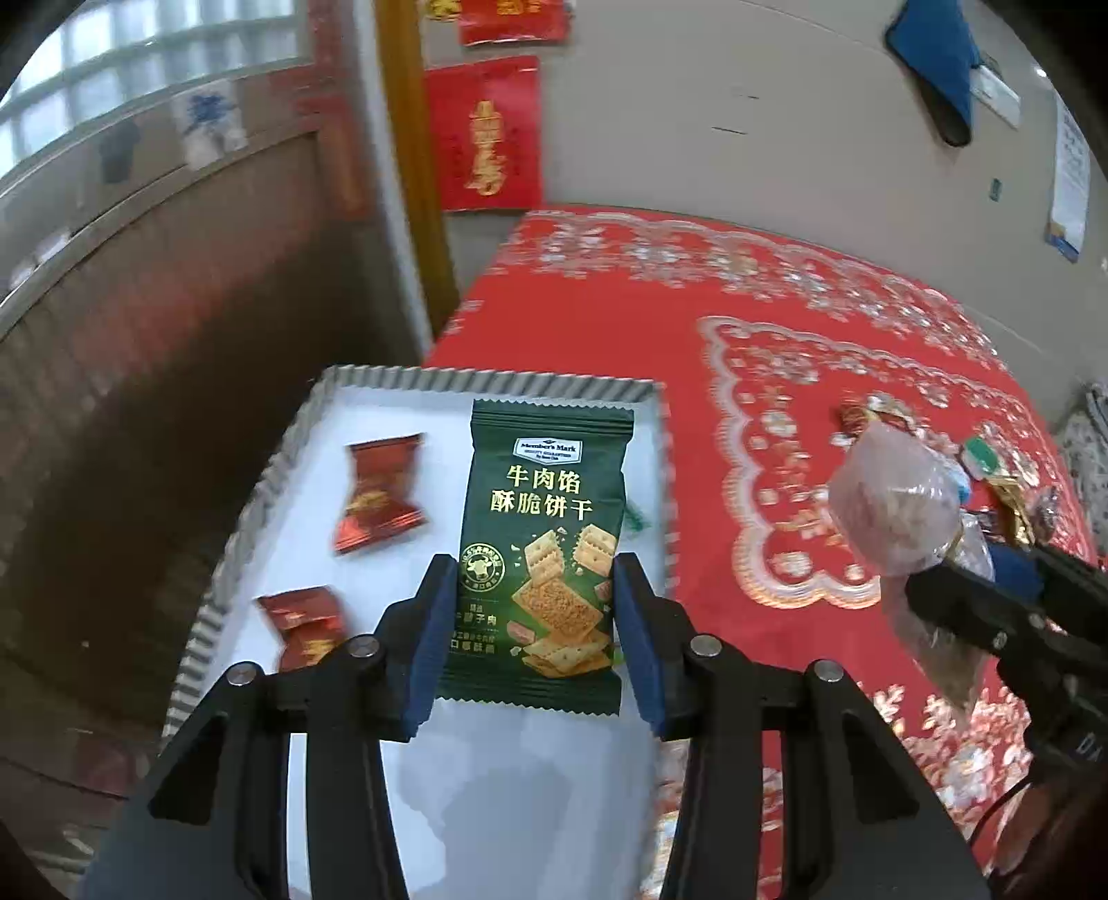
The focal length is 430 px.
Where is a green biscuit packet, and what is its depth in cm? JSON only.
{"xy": [544, 498], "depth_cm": 12.5}
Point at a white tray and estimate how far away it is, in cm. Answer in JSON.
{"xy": [505, 801], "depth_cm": 13.9}
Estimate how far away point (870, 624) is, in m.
0.176
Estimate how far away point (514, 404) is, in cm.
13.6
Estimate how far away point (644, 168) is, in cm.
52.6
